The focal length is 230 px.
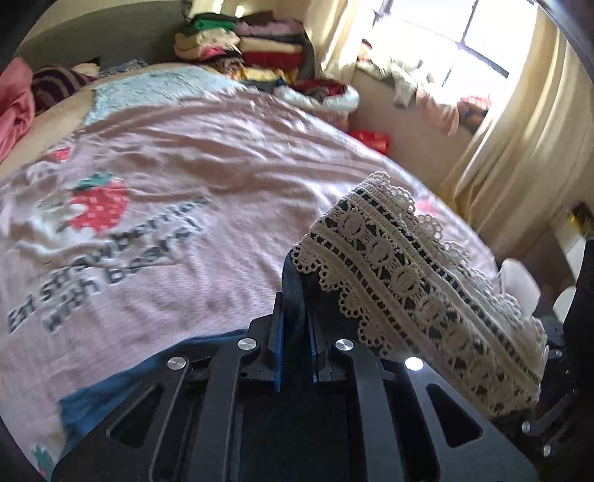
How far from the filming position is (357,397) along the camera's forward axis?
53mm

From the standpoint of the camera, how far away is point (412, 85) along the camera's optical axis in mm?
1083

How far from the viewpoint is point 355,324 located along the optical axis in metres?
0.093

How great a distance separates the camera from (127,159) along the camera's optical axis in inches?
9.04

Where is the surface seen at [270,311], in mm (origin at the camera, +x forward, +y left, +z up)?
(165, 19, -50)

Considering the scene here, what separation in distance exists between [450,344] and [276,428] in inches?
4.07

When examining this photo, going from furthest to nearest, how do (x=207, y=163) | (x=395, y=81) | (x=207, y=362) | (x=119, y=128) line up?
(x=395, y=81)
(x=119, y=128)
(x=207, y=163)
(x=207, y=362)

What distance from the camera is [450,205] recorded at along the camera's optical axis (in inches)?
46.95

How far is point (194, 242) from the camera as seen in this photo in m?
0.192

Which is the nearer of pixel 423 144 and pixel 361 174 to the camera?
pixel 361 174

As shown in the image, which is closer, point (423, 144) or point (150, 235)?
point (150, 235)

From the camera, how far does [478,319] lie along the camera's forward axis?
0.221ft

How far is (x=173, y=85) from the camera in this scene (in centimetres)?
58.1

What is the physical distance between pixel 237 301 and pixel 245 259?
0.042m

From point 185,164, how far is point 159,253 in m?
0.138

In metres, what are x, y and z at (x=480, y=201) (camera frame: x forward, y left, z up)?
(1.030, -1.124, 0.260)

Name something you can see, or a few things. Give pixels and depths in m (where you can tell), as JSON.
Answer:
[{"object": "pants", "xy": [293, 293], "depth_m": 0.107}, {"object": "lace hem", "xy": [408, 282]}]

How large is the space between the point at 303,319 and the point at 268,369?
0.036 metres
